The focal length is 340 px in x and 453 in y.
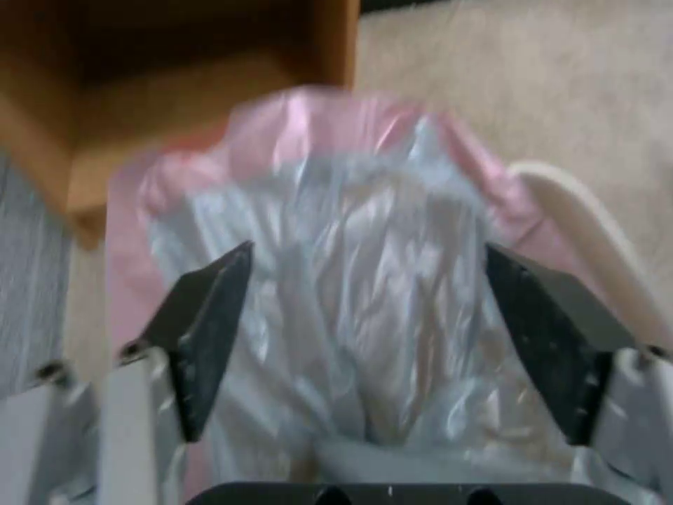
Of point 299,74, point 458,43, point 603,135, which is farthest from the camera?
point 458,43

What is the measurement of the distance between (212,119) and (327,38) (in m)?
0.191

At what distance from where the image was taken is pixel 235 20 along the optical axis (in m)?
0.616

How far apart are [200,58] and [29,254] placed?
336 millimetres

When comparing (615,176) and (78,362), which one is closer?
(78,362)

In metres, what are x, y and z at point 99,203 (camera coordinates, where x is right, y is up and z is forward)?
(-0.310, 0.049, 0.442)

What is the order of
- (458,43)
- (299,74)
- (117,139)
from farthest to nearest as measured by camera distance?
(458,43)
(299,74)
(117,139)

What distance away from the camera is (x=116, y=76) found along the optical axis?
0.542 metres

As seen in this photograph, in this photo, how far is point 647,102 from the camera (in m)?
0.692

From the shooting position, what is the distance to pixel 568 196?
0.211 m

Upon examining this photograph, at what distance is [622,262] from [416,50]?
62.4 cm

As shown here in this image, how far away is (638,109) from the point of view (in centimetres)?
68.3

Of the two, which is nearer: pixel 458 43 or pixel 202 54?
pixel 202 54

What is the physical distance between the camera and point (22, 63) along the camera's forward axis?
39.6 cm

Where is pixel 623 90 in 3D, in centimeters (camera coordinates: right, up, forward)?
(59.4, 25.2, 70.3)

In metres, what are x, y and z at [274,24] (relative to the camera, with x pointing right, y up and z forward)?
(-0.113, 0.308, 0.612)

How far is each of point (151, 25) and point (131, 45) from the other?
0.166 ft

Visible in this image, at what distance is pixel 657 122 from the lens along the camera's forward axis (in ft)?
2.197

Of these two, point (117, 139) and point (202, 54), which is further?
point (202, 54)

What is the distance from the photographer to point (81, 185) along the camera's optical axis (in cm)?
45.1

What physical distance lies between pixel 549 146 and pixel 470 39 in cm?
25.7

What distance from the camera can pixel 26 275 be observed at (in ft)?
1.548

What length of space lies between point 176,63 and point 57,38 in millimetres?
154
